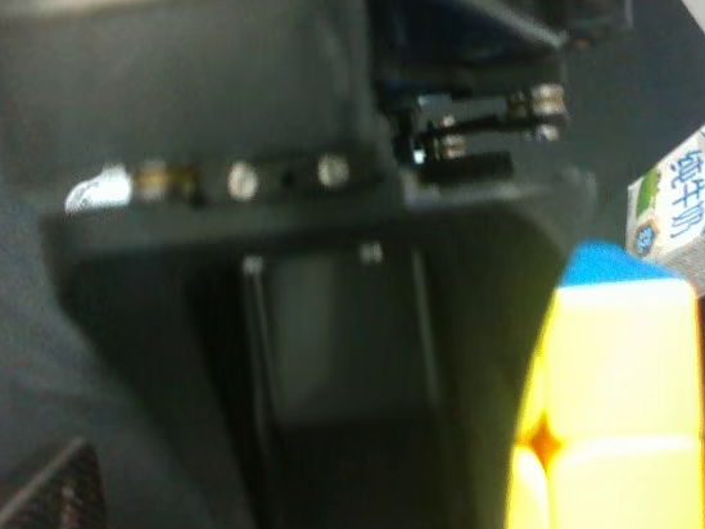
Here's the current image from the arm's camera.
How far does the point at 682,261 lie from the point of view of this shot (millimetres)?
389 millimetres
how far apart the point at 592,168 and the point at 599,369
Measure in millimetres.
381 millimetres
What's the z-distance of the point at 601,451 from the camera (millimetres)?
92 millimetres
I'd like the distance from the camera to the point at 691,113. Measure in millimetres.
484 millimetres
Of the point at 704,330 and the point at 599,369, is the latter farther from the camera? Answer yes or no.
No
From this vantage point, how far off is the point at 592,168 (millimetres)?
449 millimetres
